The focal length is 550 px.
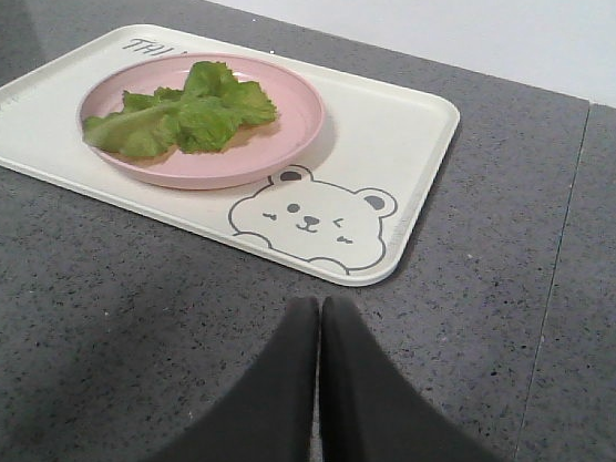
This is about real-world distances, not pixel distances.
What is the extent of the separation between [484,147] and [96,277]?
343 millimetres

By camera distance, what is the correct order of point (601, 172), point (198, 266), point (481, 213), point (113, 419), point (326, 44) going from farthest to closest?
point (326, 44) → point (601, 172) → point (481, 213) → point (198, 266) → point (113, 419)

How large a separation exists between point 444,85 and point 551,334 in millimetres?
329

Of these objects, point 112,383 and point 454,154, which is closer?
point 112,383

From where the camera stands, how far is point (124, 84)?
0.493m

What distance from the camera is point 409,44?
24.79 inches

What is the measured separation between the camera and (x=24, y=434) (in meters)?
0.268

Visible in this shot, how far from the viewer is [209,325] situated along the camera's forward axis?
32.5cm

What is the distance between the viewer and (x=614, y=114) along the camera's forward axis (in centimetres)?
56.1

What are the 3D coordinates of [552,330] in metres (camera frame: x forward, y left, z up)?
(0.341, -0.150, -0.061)

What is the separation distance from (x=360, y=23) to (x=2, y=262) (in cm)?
46.8

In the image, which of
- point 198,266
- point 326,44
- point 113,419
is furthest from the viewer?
point 326,44

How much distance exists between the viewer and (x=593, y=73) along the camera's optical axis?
1.838 feet

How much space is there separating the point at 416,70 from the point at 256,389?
1.894 ft

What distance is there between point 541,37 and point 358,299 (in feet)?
1.275

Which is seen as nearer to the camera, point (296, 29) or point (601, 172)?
point (601, 172)

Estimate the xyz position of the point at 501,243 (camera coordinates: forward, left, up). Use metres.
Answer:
(0.399, -0.141, -0.009)

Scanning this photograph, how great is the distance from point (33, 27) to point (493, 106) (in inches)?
20.05

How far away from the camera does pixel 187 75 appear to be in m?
0.495

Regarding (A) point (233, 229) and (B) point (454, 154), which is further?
(B) point (454, 154)

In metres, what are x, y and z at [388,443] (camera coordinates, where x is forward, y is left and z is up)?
(0.068, -0.010, -0.026)

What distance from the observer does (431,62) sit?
24.56 inches

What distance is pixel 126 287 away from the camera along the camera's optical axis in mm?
342
